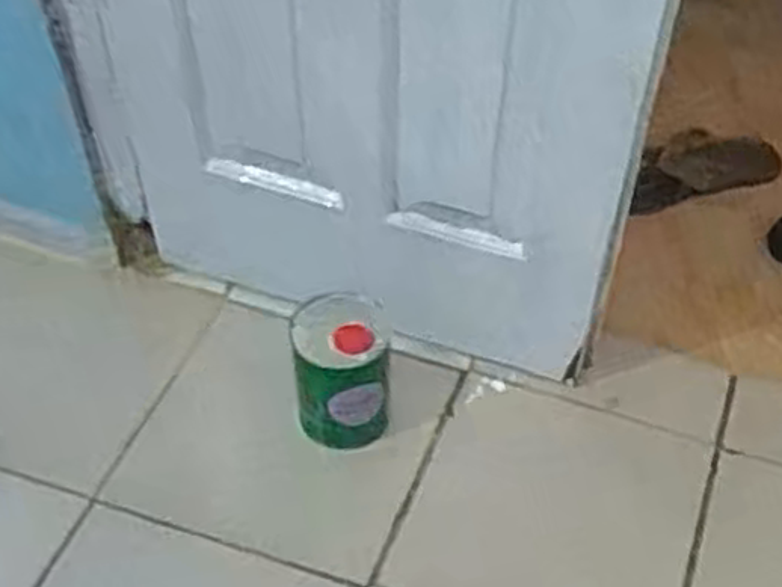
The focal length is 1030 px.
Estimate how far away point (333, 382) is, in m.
1.032
